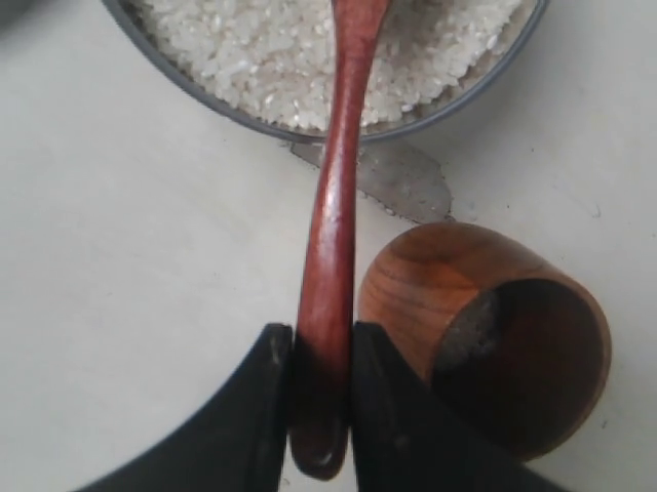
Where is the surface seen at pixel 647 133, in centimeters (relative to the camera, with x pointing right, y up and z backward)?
(15.4, 4.4, -24.6)

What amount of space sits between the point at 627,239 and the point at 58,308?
262 millimetres

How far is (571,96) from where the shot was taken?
23.3cm

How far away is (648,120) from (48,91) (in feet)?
0.856

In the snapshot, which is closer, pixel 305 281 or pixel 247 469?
pixel 247 469

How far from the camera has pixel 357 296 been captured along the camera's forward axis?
22.5 centimetres

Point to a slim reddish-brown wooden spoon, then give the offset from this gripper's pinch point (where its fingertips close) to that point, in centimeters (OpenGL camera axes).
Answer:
[334,227], offset (0.2, 3.1, 1.0)

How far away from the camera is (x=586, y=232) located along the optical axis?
0.249 meters

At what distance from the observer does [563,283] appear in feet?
0.519

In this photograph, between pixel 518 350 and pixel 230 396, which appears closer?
pixel 230 396

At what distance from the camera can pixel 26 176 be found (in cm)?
18.6

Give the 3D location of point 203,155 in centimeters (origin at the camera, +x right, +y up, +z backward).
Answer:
(-4.9, 2.7, -19.9)

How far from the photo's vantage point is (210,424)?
75mm

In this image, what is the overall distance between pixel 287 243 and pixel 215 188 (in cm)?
3.8

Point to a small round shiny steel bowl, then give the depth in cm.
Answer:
(235, 112), 13.9 cm

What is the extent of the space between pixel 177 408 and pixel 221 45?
0.152 metres

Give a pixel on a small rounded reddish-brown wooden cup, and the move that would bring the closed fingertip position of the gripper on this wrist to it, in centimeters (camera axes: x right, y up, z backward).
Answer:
(451,278), offset (4.0, 1.5, -4.1)

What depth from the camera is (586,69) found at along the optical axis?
232 millimetres

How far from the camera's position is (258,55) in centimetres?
14.6

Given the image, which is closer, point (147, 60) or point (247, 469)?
point (247, 469)
